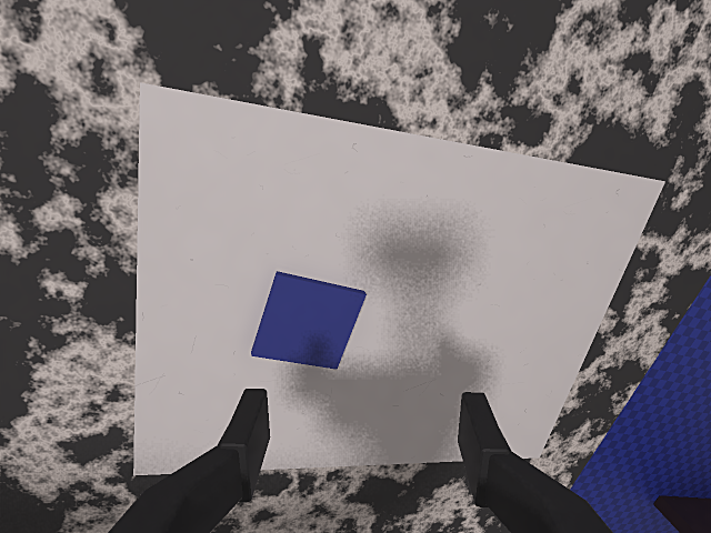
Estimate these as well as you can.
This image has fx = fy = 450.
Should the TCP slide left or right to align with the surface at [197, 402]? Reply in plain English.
From the hand's current position, the surface at [197, 402] is to the left.

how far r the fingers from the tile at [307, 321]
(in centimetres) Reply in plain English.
The distance separating the tile at [307, 321] from the fingertips is 11.0cm.

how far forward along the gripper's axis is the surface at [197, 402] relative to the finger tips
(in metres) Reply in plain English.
Measured along the approach axis, the fingertips are short of the surface at [197, 402] by 0.096m.

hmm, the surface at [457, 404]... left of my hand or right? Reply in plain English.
In this image, the surface at [457, 404] sits on the gripper's right.

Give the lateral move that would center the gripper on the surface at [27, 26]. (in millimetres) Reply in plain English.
Measured sideways from the fingers, the position of the surface at [27, 26] is 135mm left.

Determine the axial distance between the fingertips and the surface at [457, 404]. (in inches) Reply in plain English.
The axial distance from the jaws to the surface at [457, 404] is 5.6in.

